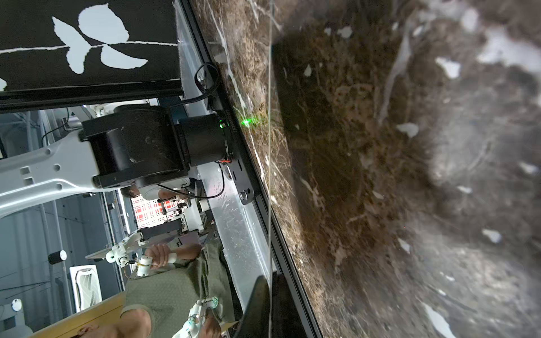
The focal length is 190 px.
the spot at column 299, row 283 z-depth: 21.5 centimeters.
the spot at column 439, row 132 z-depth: 7.3 centimeters.
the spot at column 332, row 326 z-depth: 17.7 centimeters.
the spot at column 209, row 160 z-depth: 26.9 centimeters.
